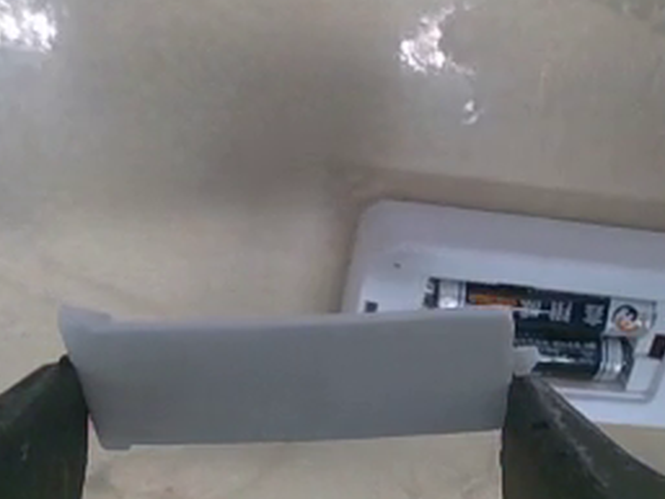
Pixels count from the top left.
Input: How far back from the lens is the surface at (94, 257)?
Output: 19.6 centimeters.
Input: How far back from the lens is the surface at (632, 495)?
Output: 9.7 centimeters.
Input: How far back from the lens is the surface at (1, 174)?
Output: 18.6 centimeters.
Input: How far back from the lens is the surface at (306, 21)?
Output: 17.7 centimeters.
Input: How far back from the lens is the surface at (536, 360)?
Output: 18.7 centimeters.
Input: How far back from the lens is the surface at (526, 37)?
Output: 18.2 centimeters.
